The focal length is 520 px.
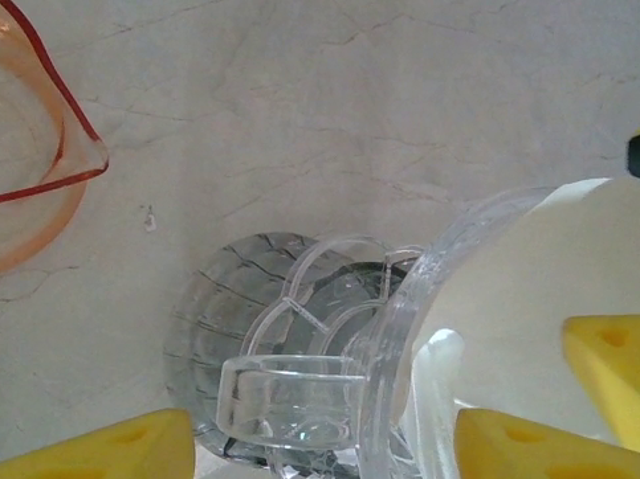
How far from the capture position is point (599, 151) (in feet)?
1.36

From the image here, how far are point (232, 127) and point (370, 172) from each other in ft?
0.28

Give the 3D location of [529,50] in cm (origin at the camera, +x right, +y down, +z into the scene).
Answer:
(15.5, -14.0, 38.3)

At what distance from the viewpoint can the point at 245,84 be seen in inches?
10.68

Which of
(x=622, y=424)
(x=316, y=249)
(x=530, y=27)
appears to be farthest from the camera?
(x=530, y=27)

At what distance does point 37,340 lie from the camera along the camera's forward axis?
21.7 centimetres

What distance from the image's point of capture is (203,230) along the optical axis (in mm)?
255

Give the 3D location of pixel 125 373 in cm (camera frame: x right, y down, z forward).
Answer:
(-8.7, 6.0, 23.2)

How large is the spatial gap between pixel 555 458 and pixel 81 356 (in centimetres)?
20.6

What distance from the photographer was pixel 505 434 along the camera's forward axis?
7.8 cm

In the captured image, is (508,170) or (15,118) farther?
(508,170)

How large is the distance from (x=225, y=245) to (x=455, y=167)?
0.16 metres

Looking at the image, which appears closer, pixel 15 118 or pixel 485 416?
pixel 485 416

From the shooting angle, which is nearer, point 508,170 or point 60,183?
point 60,183

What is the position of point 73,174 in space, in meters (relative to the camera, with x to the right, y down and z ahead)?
(-0.109, -0.029, 0.228)

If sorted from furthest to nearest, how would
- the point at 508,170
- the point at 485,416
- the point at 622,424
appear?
the point at 508,170, the point at 622,424, the point at 485,416

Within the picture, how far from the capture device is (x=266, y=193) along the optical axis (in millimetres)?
273

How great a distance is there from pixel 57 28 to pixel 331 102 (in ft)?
0.46

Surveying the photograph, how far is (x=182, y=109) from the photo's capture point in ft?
0.83

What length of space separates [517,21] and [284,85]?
205mm

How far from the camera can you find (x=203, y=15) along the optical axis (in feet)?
0.86

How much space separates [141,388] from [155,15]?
17.8cm

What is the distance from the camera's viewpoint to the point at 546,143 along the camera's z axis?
384 millimetres
